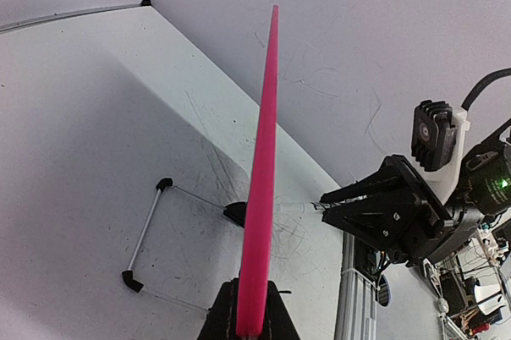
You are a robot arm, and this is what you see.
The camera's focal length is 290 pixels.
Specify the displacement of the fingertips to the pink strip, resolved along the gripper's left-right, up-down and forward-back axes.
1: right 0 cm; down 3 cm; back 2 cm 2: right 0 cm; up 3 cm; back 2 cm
2
